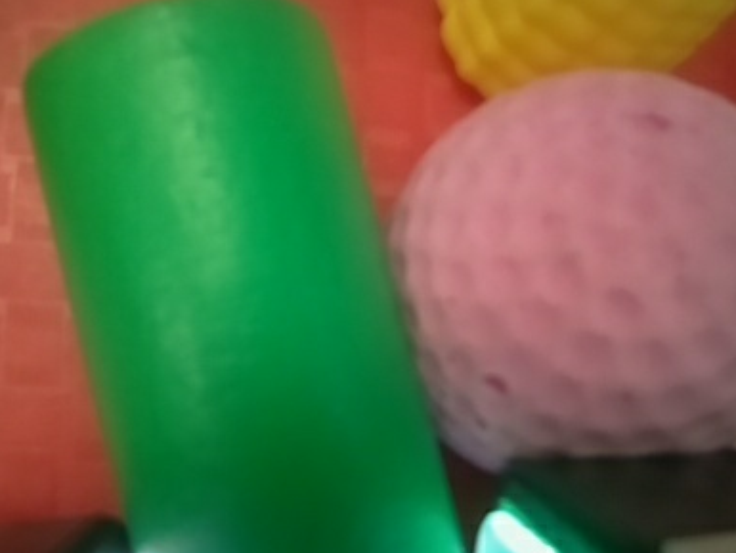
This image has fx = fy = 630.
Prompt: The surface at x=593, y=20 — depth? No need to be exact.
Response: Close to 7 centimeters.

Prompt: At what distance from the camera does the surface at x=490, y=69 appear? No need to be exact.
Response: 8 centimeters.

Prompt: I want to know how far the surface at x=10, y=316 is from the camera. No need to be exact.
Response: Looks like 7 centimeters.

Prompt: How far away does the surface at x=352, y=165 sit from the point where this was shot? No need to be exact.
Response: Depth: 5 centimeters.

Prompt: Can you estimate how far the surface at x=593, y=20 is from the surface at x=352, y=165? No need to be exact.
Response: Best guess: 3 centimeters.

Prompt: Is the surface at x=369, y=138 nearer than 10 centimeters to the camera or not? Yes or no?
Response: yes

